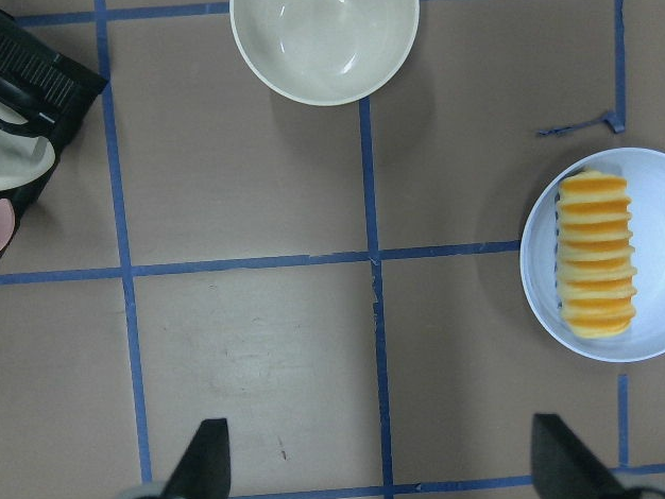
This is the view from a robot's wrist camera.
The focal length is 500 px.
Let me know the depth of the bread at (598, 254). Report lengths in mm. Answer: 437mm.
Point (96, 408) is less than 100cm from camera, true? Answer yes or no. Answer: Yes.
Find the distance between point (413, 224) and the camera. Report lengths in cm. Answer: 46.6cm.
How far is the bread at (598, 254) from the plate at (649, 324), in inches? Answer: 4.1in.
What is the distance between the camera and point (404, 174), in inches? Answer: 18.0in.
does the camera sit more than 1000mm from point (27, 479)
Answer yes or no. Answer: No.
